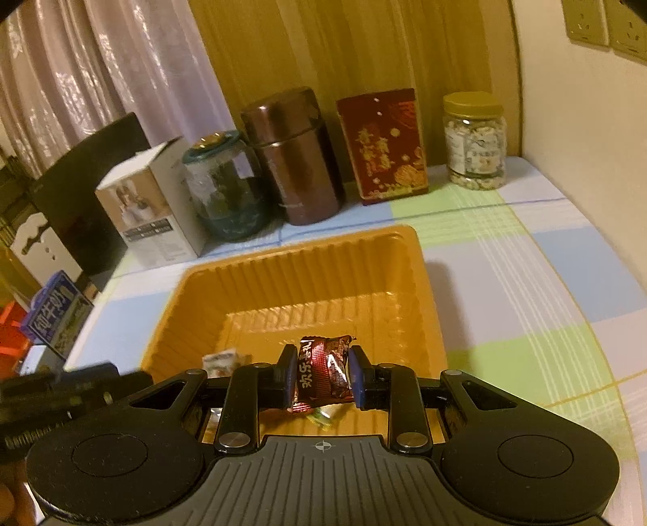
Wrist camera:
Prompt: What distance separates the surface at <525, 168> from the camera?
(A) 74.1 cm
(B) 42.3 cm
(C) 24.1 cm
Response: (B)

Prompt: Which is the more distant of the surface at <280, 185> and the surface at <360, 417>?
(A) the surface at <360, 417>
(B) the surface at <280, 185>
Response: (B)

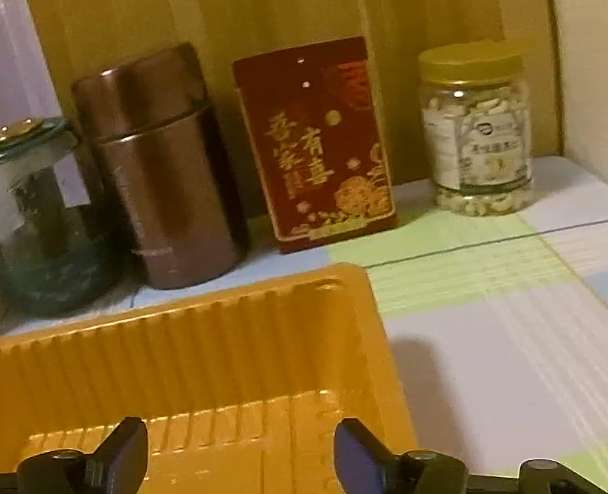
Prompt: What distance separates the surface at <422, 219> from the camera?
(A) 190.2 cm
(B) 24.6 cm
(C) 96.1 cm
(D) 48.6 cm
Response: (D)

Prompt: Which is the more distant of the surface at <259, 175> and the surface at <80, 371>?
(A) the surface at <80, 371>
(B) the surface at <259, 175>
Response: (B)

